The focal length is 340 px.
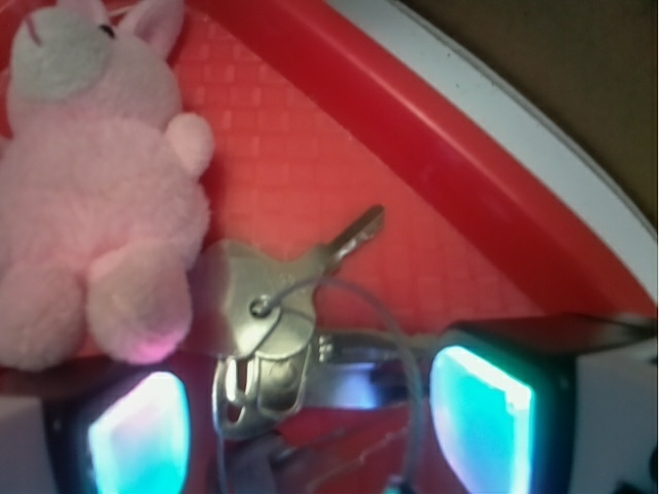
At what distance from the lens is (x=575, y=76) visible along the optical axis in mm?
101

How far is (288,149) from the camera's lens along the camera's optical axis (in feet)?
0.315

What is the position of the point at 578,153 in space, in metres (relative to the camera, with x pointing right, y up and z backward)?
(0.095, 0.035, -0.115)

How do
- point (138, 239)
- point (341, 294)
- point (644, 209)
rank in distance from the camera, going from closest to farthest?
point (138, 239), point (341, 294), point (644, 209)

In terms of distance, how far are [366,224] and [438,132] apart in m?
0.030

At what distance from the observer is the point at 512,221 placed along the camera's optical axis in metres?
0.085

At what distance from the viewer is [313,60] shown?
94mm

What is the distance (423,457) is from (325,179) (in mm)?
76

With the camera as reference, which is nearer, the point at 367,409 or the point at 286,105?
the point at 367,409

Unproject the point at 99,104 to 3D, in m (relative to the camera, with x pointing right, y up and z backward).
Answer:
(-0.041, 0.029, -0.063)

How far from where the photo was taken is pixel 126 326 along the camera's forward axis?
2.08 inches

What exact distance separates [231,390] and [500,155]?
8.5 cm

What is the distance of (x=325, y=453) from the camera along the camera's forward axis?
0.254 feet

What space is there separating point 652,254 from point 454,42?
0.106m

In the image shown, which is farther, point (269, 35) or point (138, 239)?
point (269, 35)

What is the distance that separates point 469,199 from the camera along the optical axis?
0.089 meters

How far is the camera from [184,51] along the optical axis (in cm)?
10.0

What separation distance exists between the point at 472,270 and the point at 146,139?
87mm

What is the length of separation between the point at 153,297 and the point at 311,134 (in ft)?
0.213

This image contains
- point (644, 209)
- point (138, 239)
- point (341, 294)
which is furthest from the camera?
point (644, 209)

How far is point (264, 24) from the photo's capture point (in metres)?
0.096

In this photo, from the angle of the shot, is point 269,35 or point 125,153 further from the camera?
point 269,35

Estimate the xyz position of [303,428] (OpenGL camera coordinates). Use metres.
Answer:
(-0.002, -0.041, -0.078)
